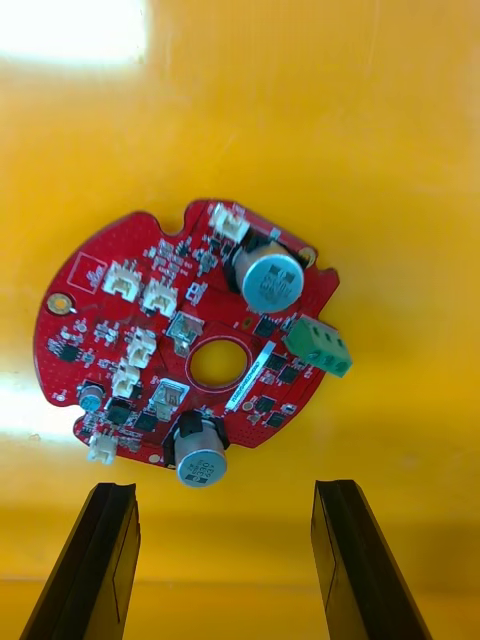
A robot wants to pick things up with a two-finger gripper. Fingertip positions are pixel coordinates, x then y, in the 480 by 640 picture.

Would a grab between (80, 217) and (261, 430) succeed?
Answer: Yes

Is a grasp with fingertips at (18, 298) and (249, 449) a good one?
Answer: Yes

